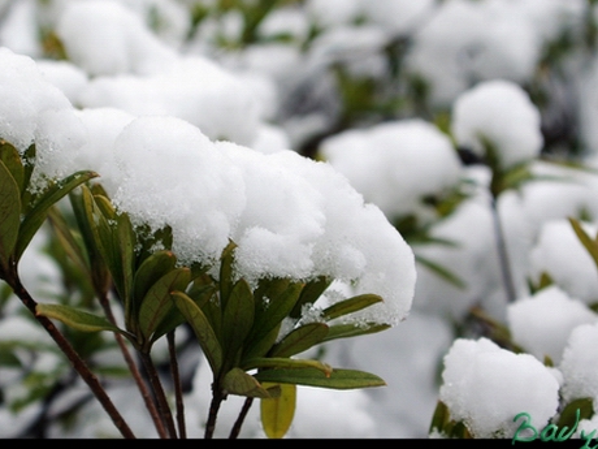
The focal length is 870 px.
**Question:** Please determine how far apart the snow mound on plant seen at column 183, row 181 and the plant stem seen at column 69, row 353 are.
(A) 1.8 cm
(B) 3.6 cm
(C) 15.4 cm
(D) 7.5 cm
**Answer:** (D) 7.5 cm

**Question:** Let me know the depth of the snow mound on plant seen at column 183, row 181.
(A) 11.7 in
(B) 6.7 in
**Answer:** (A) 11.7 in

